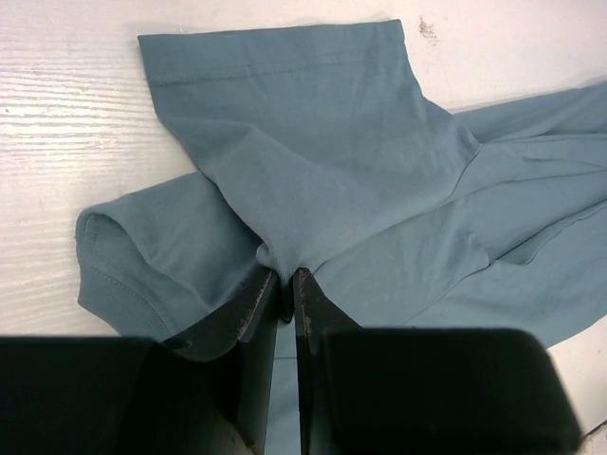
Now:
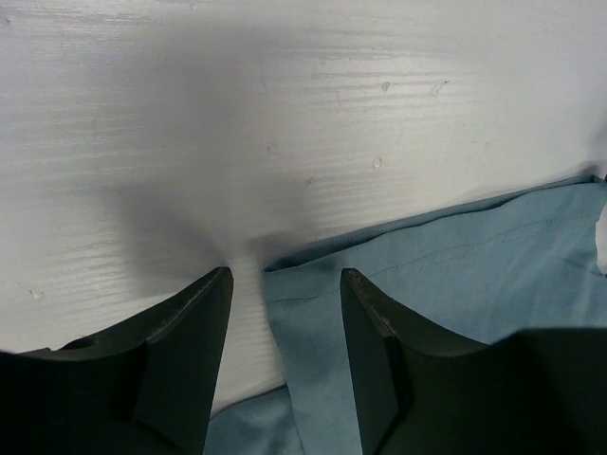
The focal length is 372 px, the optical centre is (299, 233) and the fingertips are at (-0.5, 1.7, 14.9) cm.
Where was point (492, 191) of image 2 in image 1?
[317, 21]
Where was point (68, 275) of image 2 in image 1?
out of view
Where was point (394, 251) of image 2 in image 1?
[246, 50]
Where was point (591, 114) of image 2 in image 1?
out of view
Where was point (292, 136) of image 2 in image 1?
out of view
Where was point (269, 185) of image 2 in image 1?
out of view
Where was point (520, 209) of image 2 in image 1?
[341, 37]
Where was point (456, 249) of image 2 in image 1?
[300, 61]
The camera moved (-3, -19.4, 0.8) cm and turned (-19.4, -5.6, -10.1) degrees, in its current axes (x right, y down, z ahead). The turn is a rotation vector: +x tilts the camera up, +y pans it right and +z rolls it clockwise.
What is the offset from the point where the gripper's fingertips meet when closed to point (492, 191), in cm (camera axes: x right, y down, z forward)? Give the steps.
Same point in image 1: (317, 21)
Lens distortion: small
Corrected for the turn = (317, 21) rotated by (19.4, 5.6, 10.1) degrees = (430, -188)
Parallax in y = -188 - 191 = -379 px
Pixels from centre = -188 - 233 = -421 px
Depth = (focal length * move down - pixels from centre * move ahead) / parallax = (372 * (-19.4) - (-421) * 0.8) / (-379) = (-7216.8 - (-336.8)) / (-379) = -6880 / (-379) = 18.2 cm
Right of the camera = (x - centre x) * depth / focal length = (492 - 299) * 18.2 / 372 = 9.4 cm
Down from the camera = (y - centre y) * depth / focal length = (191 - 233) * 18.2 / 372 = -2.1 cm
Offset = (right, down, depth) - fingertips = (9.4, -2.1, 18.2) - (-0.5, 1.7, 14.9) = (9.9, -3.8, 3.3) cm
Between the fingers? no
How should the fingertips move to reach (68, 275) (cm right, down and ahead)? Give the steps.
Same point in image 1: out of view, so can't triangulate
Estimated depth: about 13.0 cm
Right of the camera = (x - centre x) * depth / focal length = (68 - 299) * 13.0 / 372 = -8.1 cm
Down from the camera = (y - centre y) * depth / focal length = (275 - 233) * 13.0 / 372 = 1.5 cm
Offset = (right, down, depth) - fingertips = (-8.1, 1.5, 13.0) - (-0.5, 1.7, 14.9) = (-7.6, -0.2, -1.9) cm
Between the fingers? no
